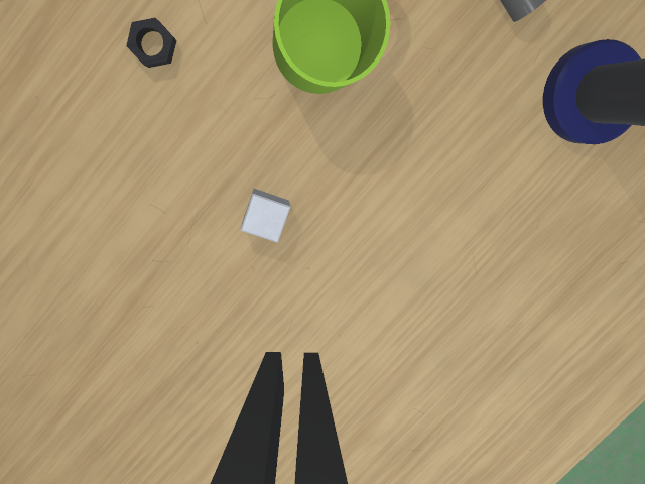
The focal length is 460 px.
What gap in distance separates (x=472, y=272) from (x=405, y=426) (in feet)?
0.601

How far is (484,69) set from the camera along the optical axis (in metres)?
0.415

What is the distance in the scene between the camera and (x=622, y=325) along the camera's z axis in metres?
0.501

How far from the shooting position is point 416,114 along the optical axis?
418 millimetres

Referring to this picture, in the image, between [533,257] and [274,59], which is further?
[533,257]

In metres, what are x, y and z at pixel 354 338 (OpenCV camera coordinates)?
(0.032, 0.097, 0.468)

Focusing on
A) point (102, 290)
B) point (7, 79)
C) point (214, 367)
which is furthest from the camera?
point (214, 367)

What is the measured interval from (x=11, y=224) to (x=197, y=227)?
157mm

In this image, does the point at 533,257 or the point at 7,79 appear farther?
the point at 533,257

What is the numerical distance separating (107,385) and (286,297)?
19.5 centimetres

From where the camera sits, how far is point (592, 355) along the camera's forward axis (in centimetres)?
50.7

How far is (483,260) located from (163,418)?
0.359 metres

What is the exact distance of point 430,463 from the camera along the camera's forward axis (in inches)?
20.41

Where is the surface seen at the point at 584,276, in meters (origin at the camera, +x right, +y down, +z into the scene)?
(0.272, 0.036, 0.481)

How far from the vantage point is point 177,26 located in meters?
0.378

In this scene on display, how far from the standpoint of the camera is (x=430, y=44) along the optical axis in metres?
0.404

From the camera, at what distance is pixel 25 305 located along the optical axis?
0.421 metres
